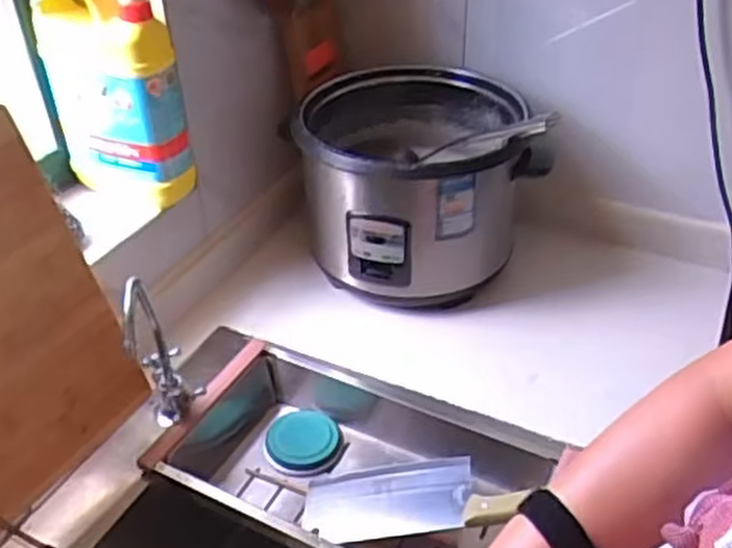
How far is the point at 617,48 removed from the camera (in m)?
1.139

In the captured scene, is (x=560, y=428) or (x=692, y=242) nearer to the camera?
(x=560, y=428)

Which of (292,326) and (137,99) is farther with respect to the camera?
(292,326)

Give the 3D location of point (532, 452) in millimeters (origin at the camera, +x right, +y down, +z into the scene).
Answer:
(168, 180, 778)

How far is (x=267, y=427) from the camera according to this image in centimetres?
87.3

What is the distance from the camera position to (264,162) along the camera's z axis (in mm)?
1189

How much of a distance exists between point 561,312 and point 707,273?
210mm

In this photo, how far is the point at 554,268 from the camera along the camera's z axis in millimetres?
1037

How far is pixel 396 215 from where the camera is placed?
2.742ft

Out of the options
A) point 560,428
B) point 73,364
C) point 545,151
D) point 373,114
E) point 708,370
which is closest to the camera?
point 708,370

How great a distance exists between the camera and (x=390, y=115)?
1.016 m

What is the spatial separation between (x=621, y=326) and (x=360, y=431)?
1.088 ft

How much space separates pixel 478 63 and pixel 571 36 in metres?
0.142

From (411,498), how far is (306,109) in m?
0.464

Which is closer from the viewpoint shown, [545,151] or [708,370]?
[708,370]

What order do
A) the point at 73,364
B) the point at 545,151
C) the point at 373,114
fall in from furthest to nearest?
the point at 373,114 > the point at 545,151 > the point at 73,364

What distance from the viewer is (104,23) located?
2.541 feet

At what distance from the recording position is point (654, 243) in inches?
41.35

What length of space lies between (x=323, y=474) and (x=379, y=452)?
0.220ft

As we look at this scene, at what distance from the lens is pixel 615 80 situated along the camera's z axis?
1.194 m

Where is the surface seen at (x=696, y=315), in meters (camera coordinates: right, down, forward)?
(0.391, 0.049, 0.903)

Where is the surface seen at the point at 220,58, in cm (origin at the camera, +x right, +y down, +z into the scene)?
(-17.9, -26.6, 96.8)

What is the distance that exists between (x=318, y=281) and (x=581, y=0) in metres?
0.513
